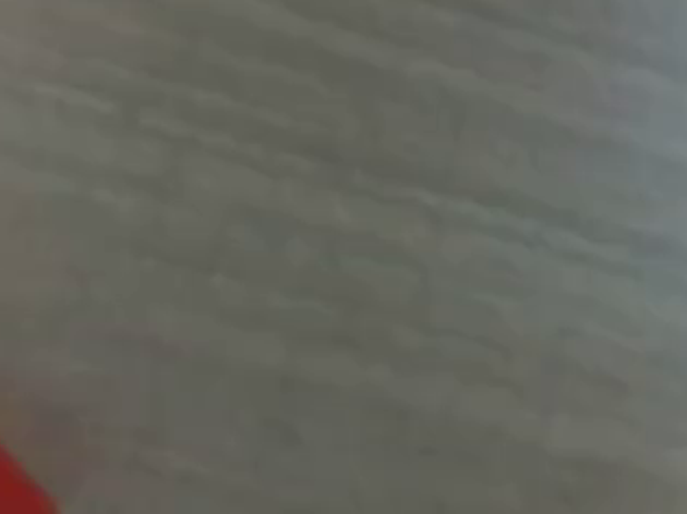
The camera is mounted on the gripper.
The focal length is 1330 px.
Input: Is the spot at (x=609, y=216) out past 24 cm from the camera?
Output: no
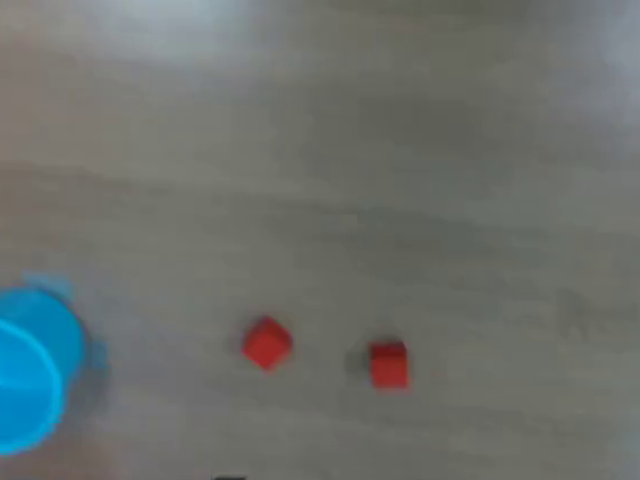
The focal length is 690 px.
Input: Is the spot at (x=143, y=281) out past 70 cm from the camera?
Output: no
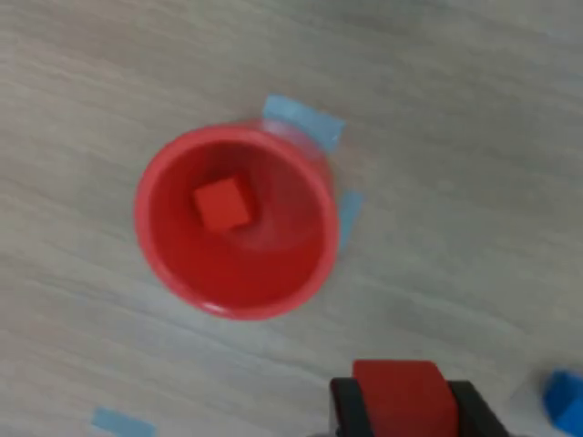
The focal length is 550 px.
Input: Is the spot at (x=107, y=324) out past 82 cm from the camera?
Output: no
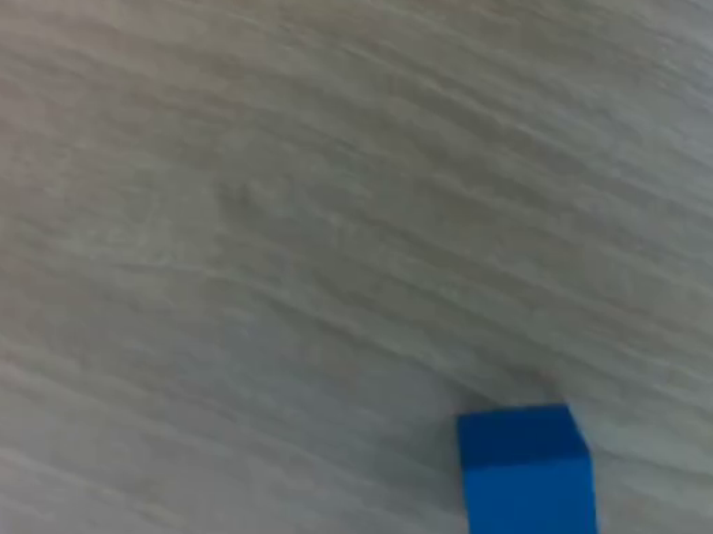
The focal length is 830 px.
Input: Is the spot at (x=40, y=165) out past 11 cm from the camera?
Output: yes
